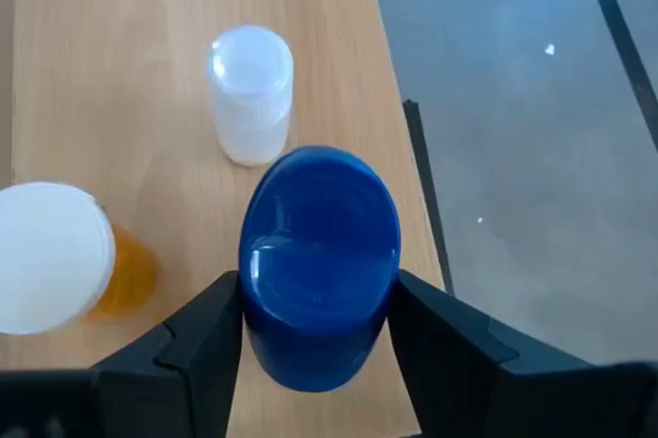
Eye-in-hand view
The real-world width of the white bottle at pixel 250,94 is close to 3.0 centimetres.
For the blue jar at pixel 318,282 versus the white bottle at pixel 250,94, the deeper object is the white bottle.
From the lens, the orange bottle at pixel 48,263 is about 11.3 centimetres away.
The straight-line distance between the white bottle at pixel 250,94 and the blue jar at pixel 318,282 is 7.5 centimetres.
